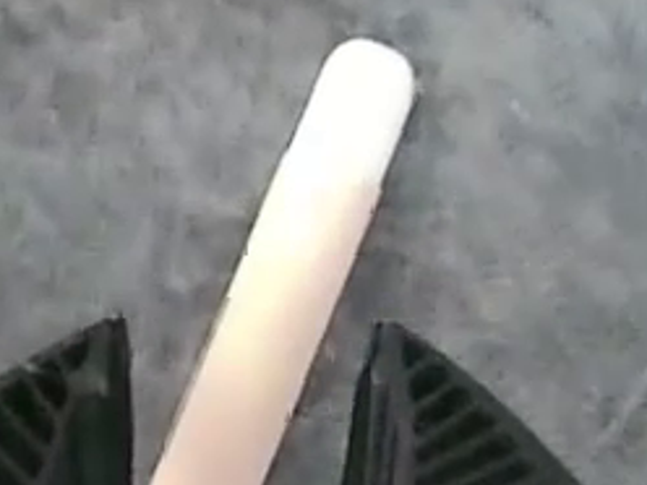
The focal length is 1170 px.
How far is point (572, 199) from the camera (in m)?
0.15
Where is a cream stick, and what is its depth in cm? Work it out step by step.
Location: (285, 280)
Edge pixels: (182, 399), (281, 441)
Span in pixels = √((281 - 182)² + (441 - 399)²) = 108 px
Physical span ≈ 1.3 cm
Distance from the camera = focal length · physical span / span in pixels = 1170 · 1.3 / 108 = 14.1 cm
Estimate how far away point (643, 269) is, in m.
0.14
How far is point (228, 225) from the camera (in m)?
0.15
